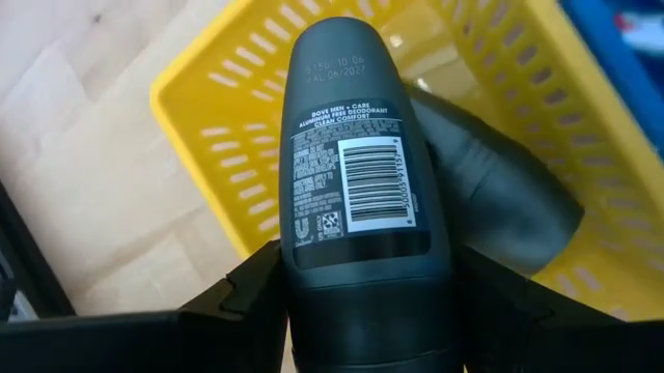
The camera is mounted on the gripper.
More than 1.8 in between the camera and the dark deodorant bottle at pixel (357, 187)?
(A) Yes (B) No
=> A
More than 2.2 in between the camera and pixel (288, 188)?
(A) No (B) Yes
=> B
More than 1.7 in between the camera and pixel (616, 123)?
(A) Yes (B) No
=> A
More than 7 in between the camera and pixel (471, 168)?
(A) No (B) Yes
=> A
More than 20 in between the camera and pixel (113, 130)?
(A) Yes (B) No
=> B
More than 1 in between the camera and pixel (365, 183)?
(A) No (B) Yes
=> B
